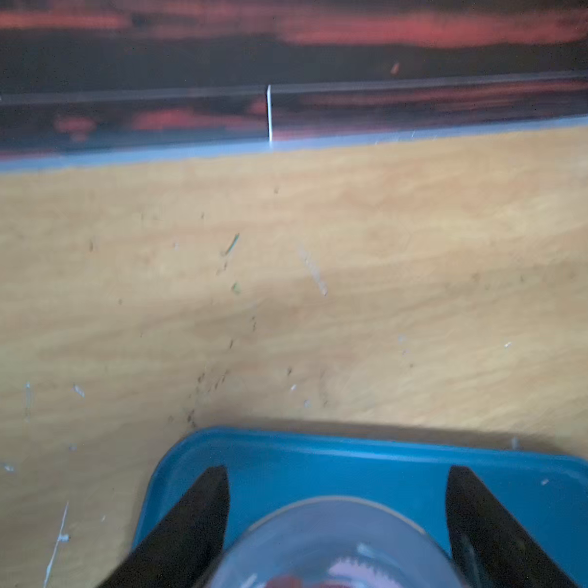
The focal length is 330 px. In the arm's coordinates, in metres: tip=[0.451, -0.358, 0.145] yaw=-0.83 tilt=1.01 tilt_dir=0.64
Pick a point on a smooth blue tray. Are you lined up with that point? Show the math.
Smooth blue tray: at (560, 497)
Going straight down, the gripper lands at: (331, 484)
Error right in the picture ≈ 0.173 m
Error up in the picture ≈ -0.001 m
Picture right, in the arm's axes = (cos(yaw), sin(yaw)) = (cos(-0.83), sin(-0.83)) = (0.675, -0.738)
Picture up, in the arm's axes = (-sin(yaw), cos(yaw)) = (0.738, 0.675)
Move = error right * picture right + error up * picture up = 0.173 * (0.675, -0.738) + (-0.001) * (0.738, 0.675) = (0.116, -0.128) m
New position = tip + move = (0.451, -0.358) + (0.116, -0.128) = (0.567, -0.486) m
Distance to move = sqrt(0.116^2 + (-0.128)^2) = 0.173 m
Lined up (within 0.02 m)? 0.173 >= 0.02, so no
